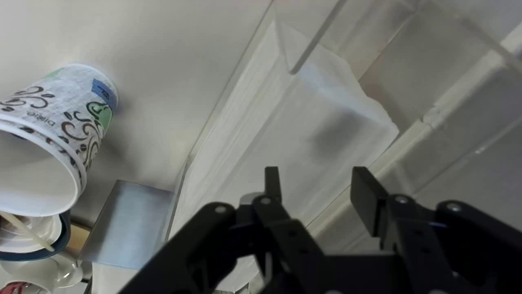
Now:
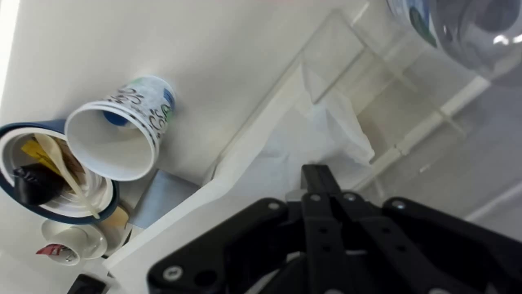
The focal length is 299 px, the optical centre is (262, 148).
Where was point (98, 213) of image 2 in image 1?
[51, 245]
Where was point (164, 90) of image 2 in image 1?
[94, 81]
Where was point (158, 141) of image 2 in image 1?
[82, 157]
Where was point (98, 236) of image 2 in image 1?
[69, 263]
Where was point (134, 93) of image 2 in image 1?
[40, 92]
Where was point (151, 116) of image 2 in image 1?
[65, 123]
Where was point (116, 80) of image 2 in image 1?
[30, 76]
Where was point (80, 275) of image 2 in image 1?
out of view
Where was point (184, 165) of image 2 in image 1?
[149, 171]
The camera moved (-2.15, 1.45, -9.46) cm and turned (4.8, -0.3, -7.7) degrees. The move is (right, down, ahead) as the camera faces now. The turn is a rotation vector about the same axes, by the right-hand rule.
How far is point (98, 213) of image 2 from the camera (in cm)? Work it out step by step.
In image 1: (51, 245)
Lens distortion: small
Corrected for the turn = (51, 245) rotated by (-4.8, 0.3, 7.7) degrees = (35, 243)
Disparity in x = 35 - 98 = -63 px
Pixels from centre = 35 - 262 = -227 px
Depth = (focal length * move right - pixels from centre * move ahead) / disparity = (299 * (-2.15) - (-227) * (-9.46)) / (-63) = (-642.85 - 2147.42) / (-63) = -2790.27 / (-63) = 44.3 cm
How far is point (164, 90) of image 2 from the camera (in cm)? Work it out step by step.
In image 1: (94, 81)
Lens distortion: small
Corrected for the turn = (94, 81) rotated by (-4.8, 0.3, 7.7) degrees = (108, 86)
Disparity in x = 108 - 164 = -56 px
Pixels from centre = 108 - 262 = -154 px
Depth = (focal length * move right - pixels from centre * move ahead) / disparity = (299 * (-2.15) - (-154) * (-9.46)) / (-56) = (-642.85 - 1456.84) / (-56) = -2099.69 / (-56) = 37.5 cm
